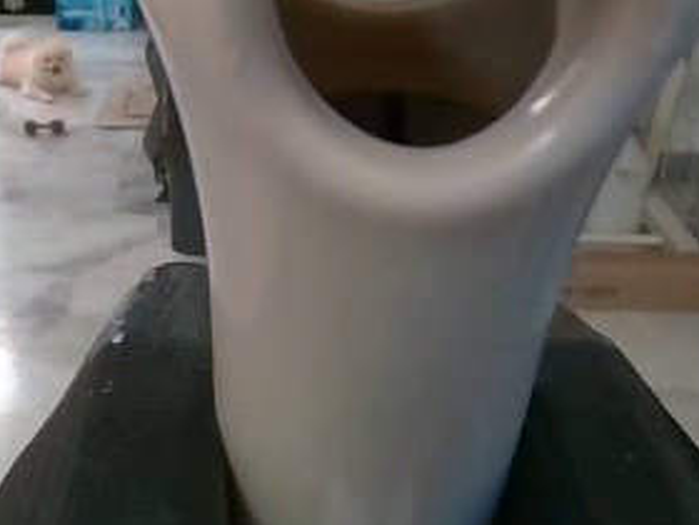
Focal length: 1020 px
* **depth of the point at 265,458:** 6.5 cm
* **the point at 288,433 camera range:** 6.3 cm
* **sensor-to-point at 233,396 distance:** 6.4 cm
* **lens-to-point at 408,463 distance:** 6.3 cm
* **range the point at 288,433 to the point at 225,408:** 0.5 cm
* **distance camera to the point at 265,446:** 6.4 cm
